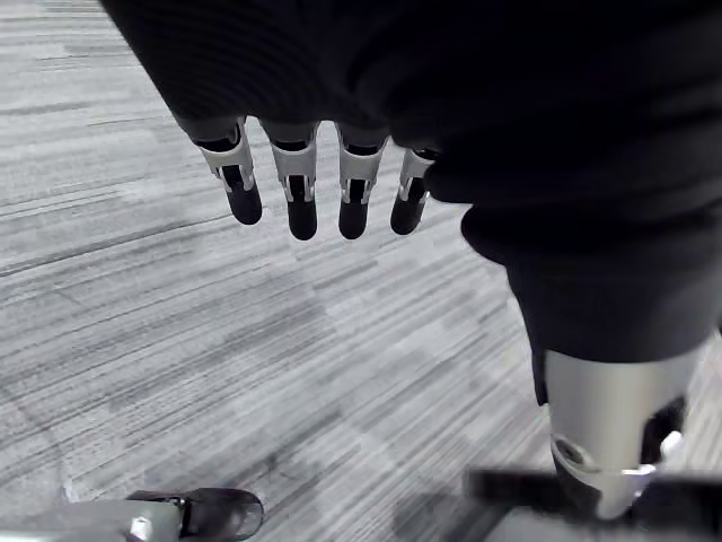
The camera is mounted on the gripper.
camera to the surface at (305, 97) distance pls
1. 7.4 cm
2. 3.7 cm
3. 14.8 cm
1
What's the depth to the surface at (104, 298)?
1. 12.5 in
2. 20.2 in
2
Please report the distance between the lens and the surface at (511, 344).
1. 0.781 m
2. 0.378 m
1
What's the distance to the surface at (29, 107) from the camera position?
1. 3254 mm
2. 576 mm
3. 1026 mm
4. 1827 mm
2
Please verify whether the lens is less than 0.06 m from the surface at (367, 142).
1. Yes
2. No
2
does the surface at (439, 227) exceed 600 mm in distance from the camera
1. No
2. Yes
2
